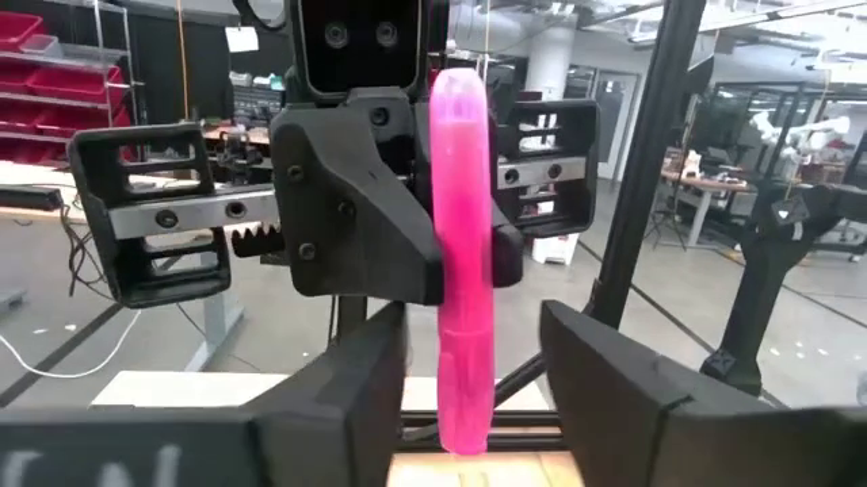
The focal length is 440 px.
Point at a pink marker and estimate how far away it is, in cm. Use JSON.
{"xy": [458, 99], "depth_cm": 8.7}
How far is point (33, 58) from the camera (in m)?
3.42
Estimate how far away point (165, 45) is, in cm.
391.0
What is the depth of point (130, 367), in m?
2.04
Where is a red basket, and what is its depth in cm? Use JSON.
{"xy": [76, 85], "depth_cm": 354.3}
